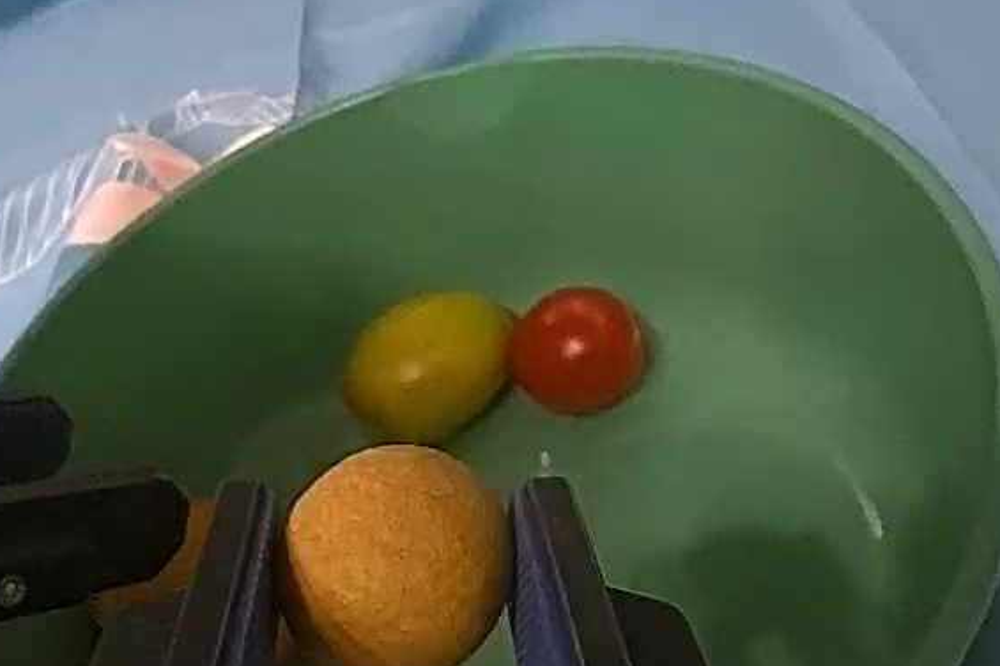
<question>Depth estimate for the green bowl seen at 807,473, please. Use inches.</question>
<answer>8.7 inches</answer>
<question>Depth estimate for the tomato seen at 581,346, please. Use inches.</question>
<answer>10.1 inches</answer>
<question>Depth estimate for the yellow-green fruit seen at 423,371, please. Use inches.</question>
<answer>10.3 inches</answer>
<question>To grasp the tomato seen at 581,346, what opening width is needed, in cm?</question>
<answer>3.2 centimetres</answer>
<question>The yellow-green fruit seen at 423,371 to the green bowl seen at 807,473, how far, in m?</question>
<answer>0.094 metres</answer>
